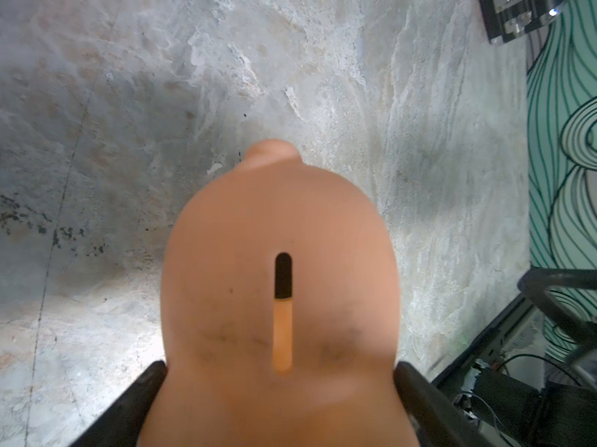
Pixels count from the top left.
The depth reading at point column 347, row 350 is 3.1 inches.
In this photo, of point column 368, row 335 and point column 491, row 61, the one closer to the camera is point column 368, row 335.
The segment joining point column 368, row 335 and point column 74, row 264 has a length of 5.9 inches.
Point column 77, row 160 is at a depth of 4.9 inches.
